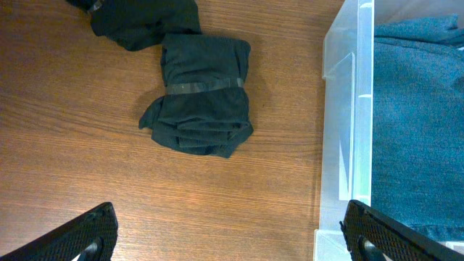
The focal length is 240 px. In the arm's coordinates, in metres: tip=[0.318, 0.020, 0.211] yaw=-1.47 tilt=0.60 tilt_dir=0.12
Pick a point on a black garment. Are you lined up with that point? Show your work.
Black garment: pixel (196, 118)
Where the gripper would land if lowered vertically: (233, 180)
Offset right in the image ≈ -0.046 m
Offset up in the image ≈ 0.075 m
Image right, in the arm's axes = (cos(yaw), sin(yaw)) = (cos(-1.47), sin(-1.47)) = (0.101, -0.995)
Image up, in the arm's axes = (-sin(yaw), cos(yaw)) = (0.995, 0.101)
Move = offset right × image right + offset up × image up = -0.046 × (0.101, -0.995) + 0.075 × (0.995, 0.101) = (0.070, 0.053) m
Goal = tip + move = (0.318, 0.020) + (0.070, 0.053) = (0.388, 0.073) m
Length of the move = √(0.070² + 0.053²) = 0.088 m
Lined up (within 0.02 m)? 0.088 ≥ 0.02, so no
